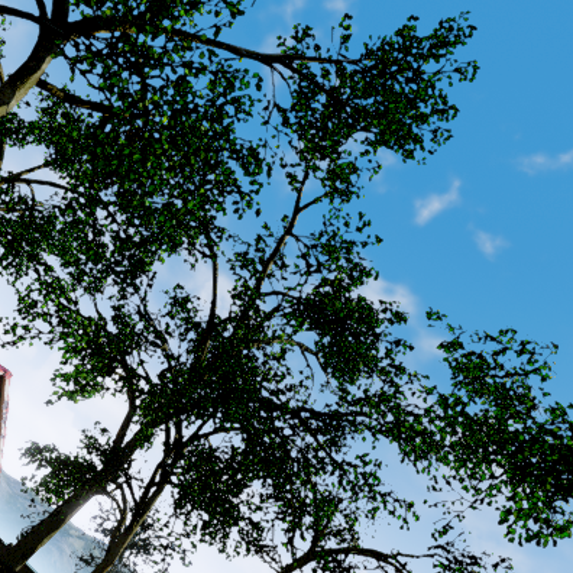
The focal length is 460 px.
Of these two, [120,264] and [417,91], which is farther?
[120,264]

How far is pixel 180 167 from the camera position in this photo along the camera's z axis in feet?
32.4

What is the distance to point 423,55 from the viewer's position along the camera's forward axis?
976 cm

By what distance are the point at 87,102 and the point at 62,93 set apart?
0.45 metres

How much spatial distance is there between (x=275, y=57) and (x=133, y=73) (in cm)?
413

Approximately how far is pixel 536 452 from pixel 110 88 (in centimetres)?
937

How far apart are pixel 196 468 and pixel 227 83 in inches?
489

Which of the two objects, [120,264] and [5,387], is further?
[5,387]

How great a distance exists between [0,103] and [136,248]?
11672 mm

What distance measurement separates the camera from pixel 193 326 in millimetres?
31668

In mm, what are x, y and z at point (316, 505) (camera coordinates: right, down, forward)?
(1378, 9702, 21497)

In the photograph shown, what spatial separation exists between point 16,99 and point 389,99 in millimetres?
6438

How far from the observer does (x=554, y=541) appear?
769cm

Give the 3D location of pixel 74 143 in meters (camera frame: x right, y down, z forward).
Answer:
(-5.00, -3.42, 10.93)

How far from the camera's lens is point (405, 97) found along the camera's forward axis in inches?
390

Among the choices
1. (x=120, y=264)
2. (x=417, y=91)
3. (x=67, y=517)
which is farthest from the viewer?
(x=67, y=517)

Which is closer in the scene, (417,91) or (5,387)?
(417,91)

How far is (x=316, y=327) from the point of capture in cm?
2829

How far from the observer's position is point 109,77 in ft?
19.8

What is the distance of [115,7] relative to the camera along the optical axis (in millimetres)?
5662

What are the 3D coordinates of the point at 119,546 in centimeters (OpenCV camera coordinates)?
(-599, 928, 1772)

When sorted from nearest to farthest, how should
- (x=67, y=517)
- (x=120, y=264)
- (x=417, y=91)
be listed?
(x=417, y=91) → (x=120, y=264) → (x=67, y=517)

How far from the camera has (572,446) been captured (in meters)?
8.88
